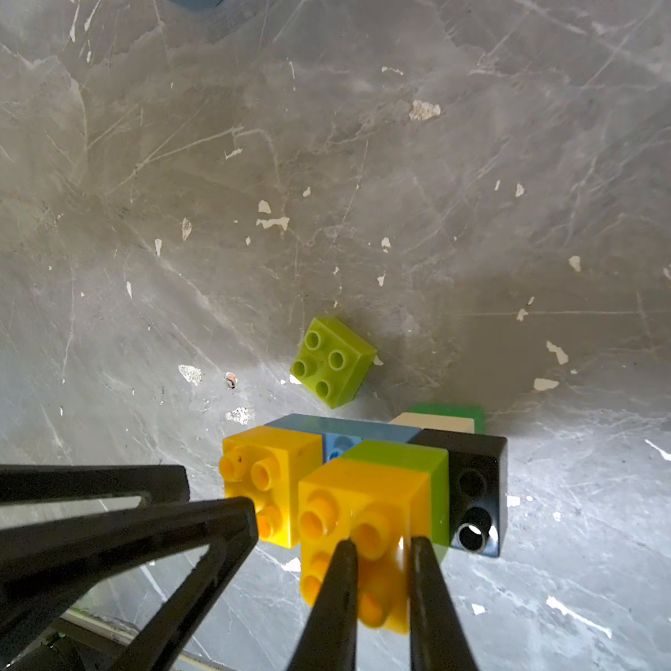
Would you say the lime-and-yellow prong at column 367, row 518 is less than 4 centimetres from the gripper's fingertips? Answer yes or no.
yes
